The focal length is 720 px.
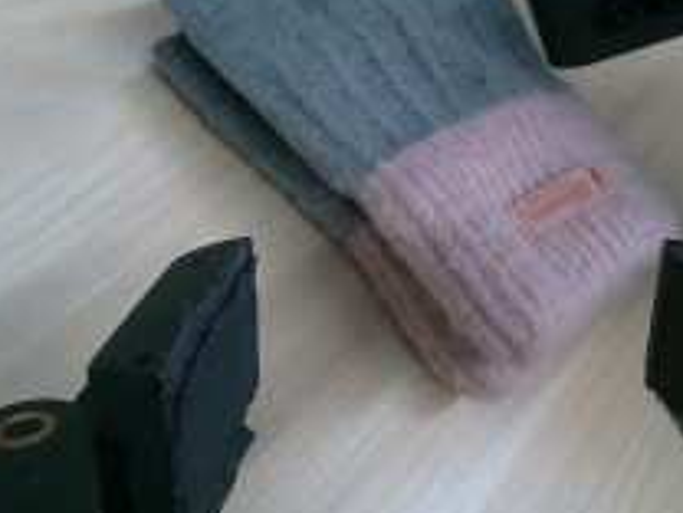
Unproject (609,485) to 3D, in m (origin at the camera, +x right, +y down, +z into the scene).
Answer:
(0.071, 0.060, 0.183)

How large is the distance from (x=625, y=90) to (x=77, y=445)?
24.2 cm

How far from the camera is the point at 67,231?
15.1 cm

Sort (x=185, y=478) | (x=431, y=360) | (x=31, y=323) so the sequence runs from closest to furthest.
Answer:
(x=185, y=478)
(x=31, y=323)
(x=431, y=360)

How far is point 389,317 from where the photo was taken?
17.5cm

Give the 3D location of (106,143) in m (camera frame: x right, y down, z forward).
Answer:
(-0.052, -0.025, 0.162)

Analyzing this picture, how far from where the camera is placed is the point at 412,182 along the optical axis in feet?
0.522

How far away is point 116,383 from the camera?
0.071 m

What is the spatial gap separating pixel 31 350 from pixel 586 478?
13.5 centimetres

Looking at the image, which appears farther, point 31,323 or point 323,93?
point 323,93

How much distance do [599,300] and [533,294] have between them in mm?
21

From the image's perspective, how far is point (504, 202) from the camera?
0.164 m

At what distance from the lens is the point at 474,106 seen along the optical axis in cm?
18.7

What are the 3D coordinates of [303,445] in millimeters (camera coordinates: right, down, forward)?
(-8, 40, 154)

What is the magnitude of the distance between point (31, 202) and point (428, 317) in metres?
0.088

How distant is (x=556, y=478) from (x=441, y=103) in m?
0.100

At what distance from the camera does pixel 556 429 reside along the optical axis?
183 millimetres

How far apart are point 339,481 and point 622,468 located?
83mm

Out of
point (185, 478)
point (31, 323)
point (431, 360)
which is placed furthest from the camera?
point (431, 360)

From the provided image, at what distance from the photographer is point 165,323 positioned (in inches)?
3.11

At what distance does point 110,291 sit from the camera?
0.150 metres

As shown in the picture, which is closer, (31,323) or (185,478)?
(185,478)
